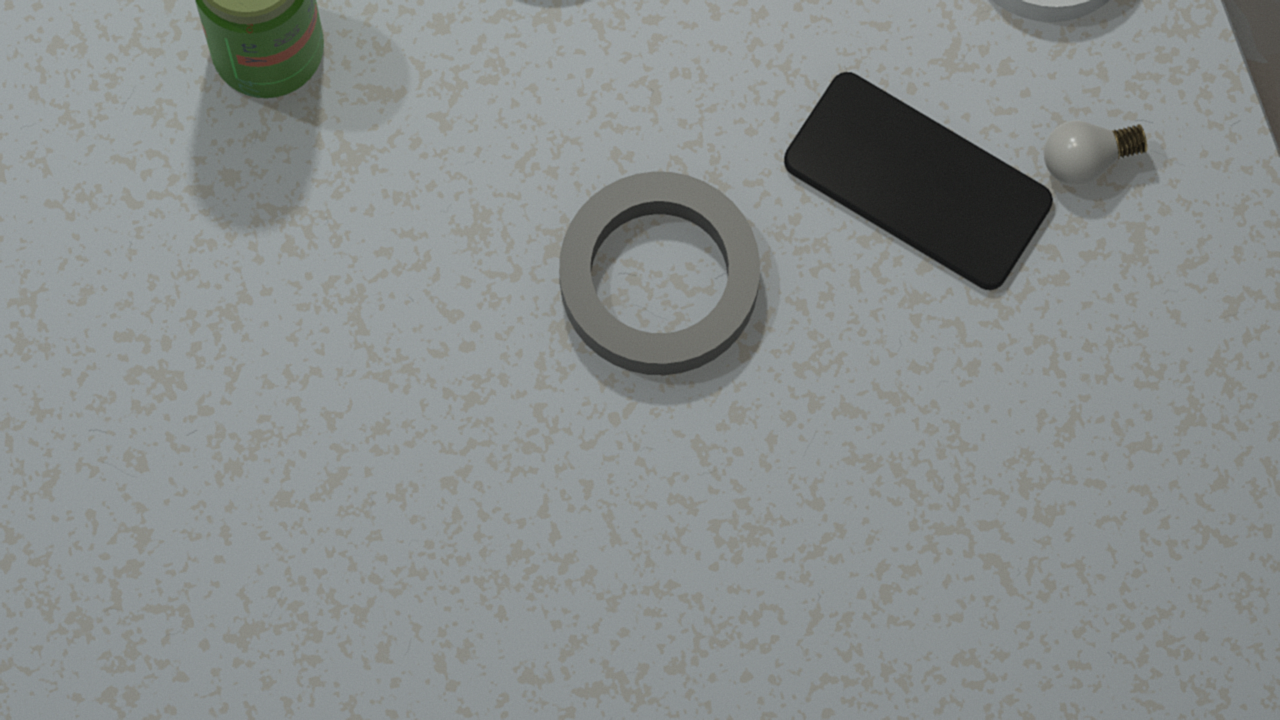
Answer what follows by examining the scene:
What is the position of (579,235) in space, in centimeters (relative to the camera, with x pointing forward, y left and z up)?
(217.0, 3.3, 6.8)

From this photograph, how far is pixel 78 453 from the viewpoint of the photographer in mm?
2159

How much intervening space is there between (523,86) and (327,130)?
113 millimetres

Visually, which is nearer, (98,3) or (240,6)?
(240,6)

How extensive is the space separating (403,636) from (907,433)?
29.7 centimetres

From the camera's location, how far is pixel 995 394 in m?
2.171

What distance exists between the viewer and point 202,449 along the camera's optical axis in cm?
216.0

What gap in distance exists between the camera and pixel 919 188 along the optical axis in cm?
219.5

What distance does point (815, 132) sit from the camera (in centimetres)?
220.4

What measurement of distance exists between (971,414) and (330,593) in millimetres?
364

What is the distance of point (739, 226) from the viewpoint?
7.125 ft

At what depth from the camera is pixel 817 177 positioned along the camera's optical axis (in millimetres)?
2196

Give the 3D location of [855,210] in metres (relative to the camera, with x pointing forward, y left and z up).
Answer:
(2.194, -0.120, 0.083)

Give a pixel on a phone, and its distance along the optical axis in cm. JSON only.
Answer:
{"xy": [918, 180], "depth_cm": 219.6}

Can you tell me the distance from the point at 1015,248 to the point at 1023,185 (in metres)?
0.037

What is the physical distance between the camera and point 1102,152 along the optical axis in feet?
7.144
